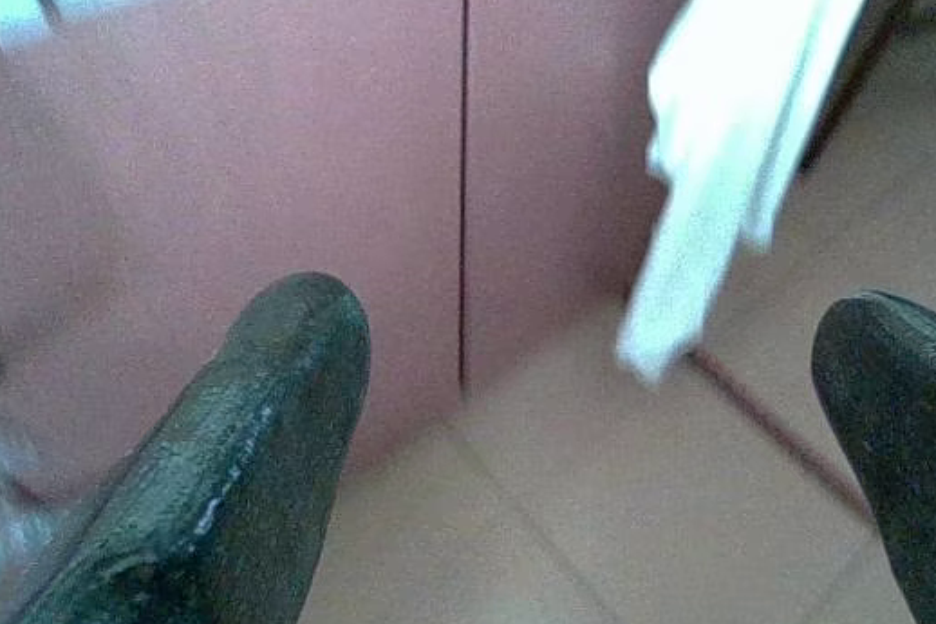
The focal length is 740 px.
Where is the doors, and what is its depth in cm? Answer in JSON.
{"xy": [383, 134], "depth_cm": 45.8}
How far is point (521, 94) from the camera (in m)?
0.530
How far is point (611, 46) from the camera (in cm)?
56.4
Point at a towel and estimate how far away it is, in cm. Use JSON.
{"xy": [761, 100], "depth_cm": 54.0}
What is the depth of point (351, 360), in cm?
9.5
